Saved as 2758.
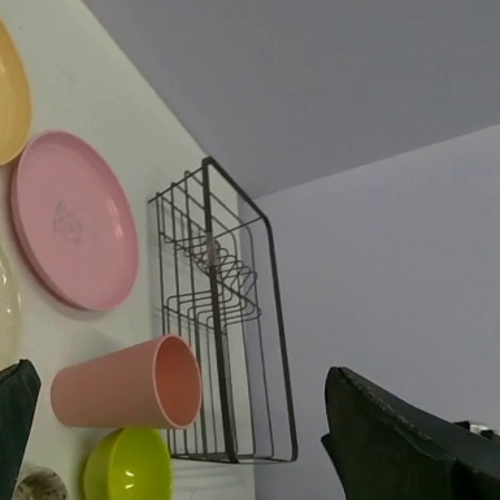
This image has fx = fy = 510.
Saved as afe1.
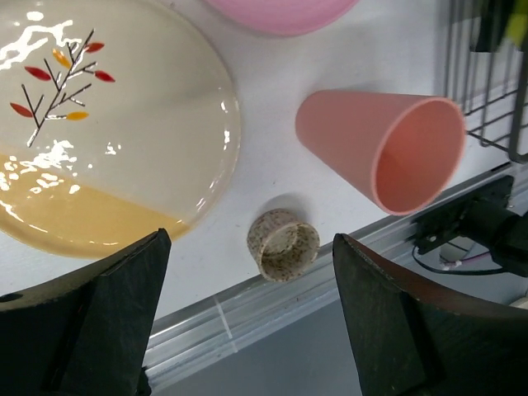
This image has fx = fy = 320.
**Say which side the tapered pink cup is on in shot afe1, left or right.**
Right.

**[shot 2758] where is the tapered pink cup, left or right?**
Left.

